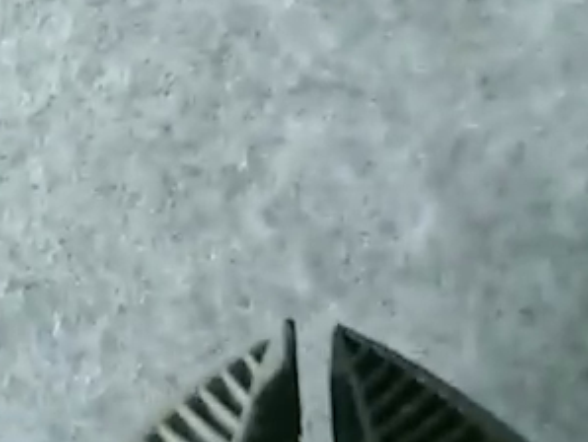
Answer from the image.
<question>How much distance separates the camera from the point at (40, 28)?
(1) 23.2 cm (2) 58.4 cm (3) 36.8 cm (4) 14.6 cm</question>
<answer>1</answer>
<question>Along the viewing direction, how far away is the point at (375, 283)?
(1) 53.1 cm (2) 29.9 cm (3) 94.2 cm (4) 16.8 cm</question>
<answer>4</answer>
<question>depth of the point at (68, 164)
(1) 39.1 cm (2) 21.5 cm</question>
<answer>2</answer>
<question>Which is closer: the point at (50, 166), the point at (225, 229)?
(1) the point at (50, 166) (2) the point at (225, 229)</question>
<answer>2</answer>
<question>Tell me how far into the scene the point at (111, 383) sits, measured from the camera.
(1) 2.6 cm (2) 5.0 cm (3) 9.8 cm (4) 19.3 cm</question>
<answer>4</answer>
